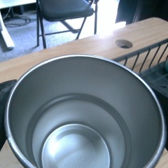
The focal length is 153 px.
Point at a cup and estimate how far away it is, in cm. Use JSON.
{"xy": [85, 115], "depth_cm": 11.4}
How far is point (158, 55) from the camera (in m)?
0.403
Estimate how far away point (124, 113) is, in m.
0.092
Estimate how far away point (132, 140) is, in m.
0.086
